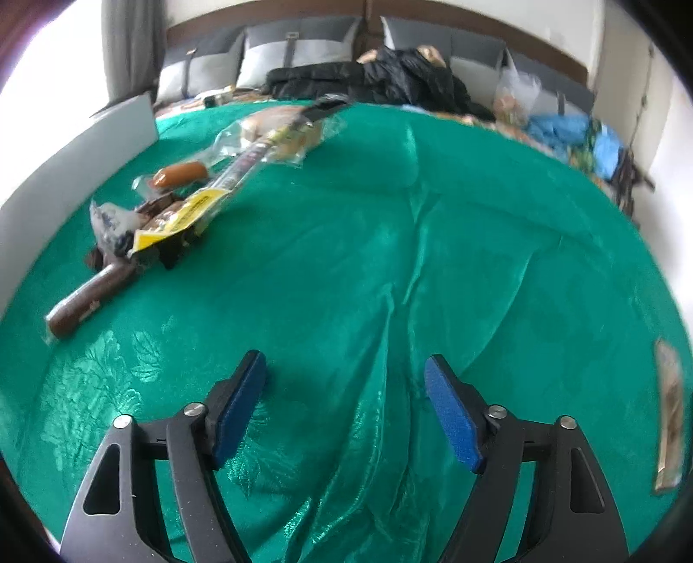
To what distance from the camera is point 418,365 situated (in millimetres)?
121

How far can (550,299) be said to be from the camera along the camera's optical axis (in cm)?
14.9

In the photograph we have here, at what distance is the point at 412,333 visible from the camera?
0.434 ft

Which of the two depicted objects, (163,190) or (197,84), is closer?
(163,190)

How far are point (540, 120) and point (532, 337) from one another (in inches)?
50.49

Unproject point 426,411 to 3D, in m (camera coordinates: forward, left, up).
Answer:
(0.107, -0.038, -0.056)

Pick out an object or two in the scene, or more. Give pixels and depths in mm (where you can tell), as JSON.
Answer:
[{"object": "yellow packet", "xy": [182, 225], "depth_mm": 129}, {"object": "sausage", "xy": [180, 173], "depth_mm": 196}, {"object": "flat packet", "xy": [669, 412]}, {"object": "brown bar", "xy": [87, 299]}]

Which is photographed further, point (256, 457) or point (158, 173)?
point (158, 173)

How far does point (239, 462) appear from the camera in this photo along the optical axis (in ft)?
0.292

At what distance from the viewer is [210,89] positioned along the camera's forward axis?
3.147ft

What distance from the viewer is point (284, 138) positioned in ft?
0.621

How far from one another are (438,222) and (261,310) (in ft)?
0.470

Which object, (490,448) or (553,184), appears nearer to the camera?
(490,448)

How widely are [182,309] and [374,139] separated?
0.292 metres

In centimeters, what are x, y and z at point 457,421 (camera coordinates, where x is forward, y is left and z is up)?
(7.4, -3.8, -4.5)

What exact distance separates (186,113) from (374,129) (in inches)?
19.09

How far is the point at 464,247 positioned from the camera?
17.6 cm

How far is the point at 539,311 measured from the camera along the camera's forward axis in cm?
14.2
